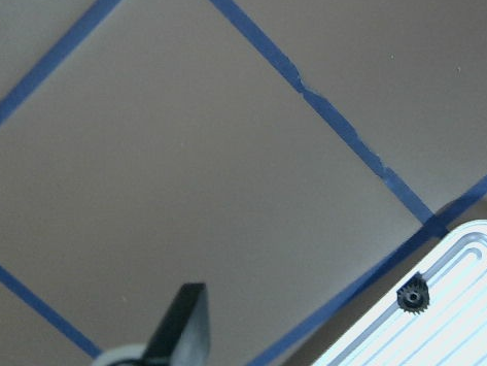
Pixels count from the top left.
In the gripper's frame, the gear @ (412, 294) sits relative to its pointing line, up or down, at 7.6 cm down.
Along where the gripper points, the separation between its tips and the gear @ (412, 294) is 15.1 cm.
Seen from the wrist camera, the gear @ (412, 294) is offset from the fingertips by 5.2 cm to the right.
